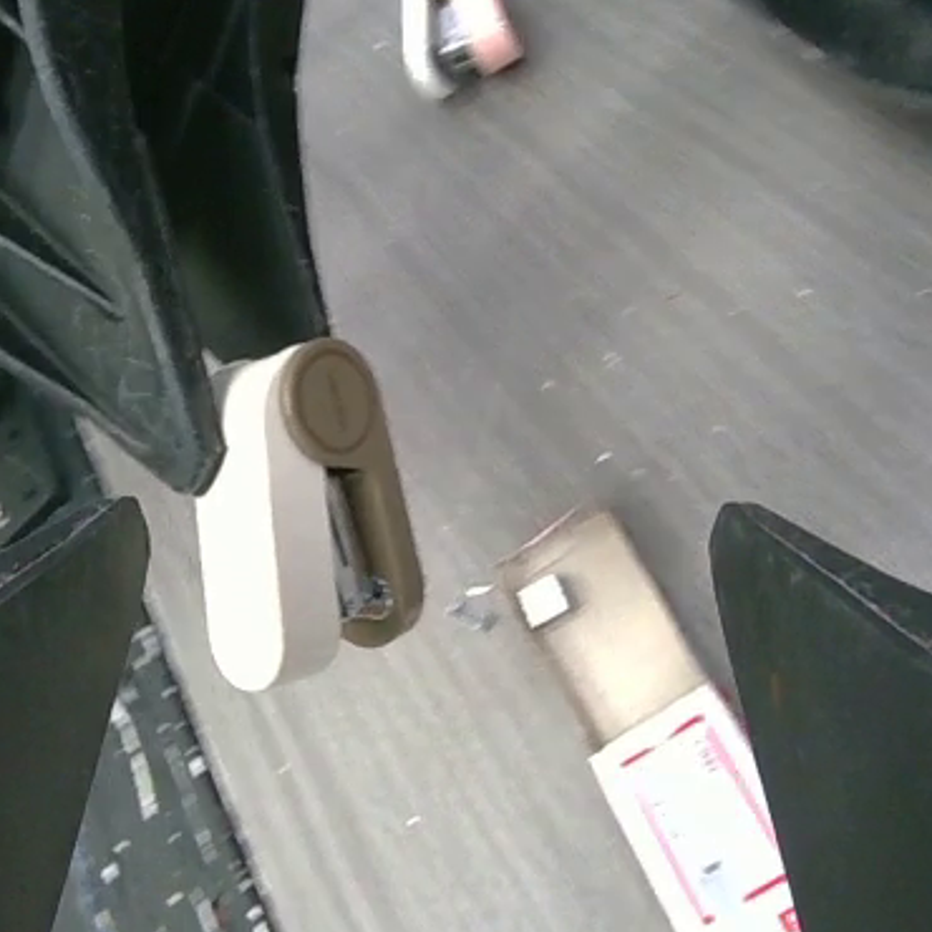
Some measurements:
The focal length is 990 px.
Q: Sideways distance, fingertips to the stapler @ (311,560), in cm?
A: Just about 2.2 centimeters left.
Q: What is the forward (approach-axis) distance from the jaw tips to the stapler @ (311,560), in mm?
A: The stapler @ (311,560) is 16 millimeters ahead.
